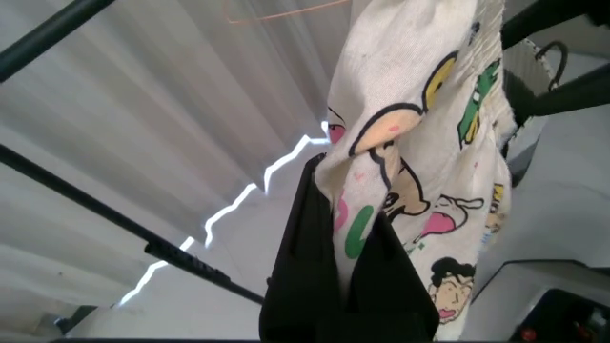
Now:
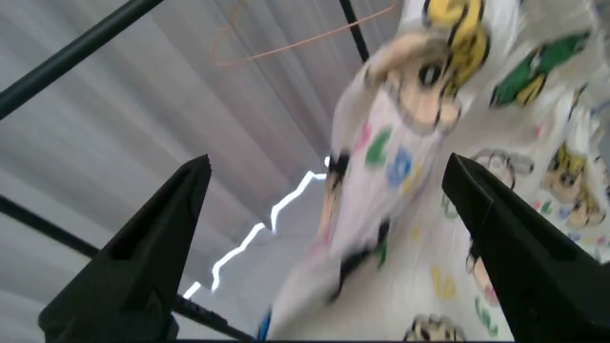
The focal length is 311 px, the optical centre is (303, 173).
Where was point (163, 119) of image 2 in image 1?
[160, 73]
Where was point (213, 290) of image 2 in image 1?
[207, 244]
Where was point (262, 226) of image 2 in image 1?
[254, 186]
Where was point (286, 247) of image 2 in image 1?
[279, 208]
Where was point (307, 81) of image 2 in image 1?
[310, 42]
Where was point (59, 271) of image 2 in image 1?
[53, 222]
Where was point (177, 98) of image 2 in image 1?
[176, 51]
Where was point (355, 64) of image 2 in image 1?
hidden
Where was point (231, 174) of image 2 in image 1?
[227, 134]
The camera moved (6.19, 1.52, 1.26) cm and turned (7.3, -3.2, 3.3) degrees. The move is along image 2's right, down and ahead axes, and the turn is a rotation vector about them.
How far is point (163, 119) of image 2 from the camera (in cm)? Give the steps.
Match in image 1: (160, 73)
Lens distortion: small
With the camera's turn undone = (160, 73) rotated by (-7.3, 3.2, -3.3) degrees = (180, 124)
Disparity in x = 180 − 163 = 17 px
Pixels from centre = 180 − 303 = -123 px
Depth = (focal length × move right − pixels from centre × move ahead) ÷ disparity = (311 × 6.19 − (-123) × 1.26) ÷ 17 = (1925.09 − (-154.98)) ÷ 17 = 2080.07 ÷ 17 = 122.4 cm
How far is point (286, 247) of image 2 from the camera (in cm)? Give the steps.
Match in image 1: (279, 208)
Lens distortion: small
With the camera's turn undone = (279, 208) rotated by (-7.3, 3.2, -3.3) degrees = (299, 250)
Disparity in x = 299 − 286 = 13 px
Pixels from centre = 299 − 303 = -4 px
Depth = (focal length × move right − pixels from centre × move ahead) ÷ disparity = (311 × 6.19 − (-4) × 1.26) ÷ 13 = (1925.09 − (-5.04)) ÷ 13 = 1930.13 ÷ 13 = 148.5 cm
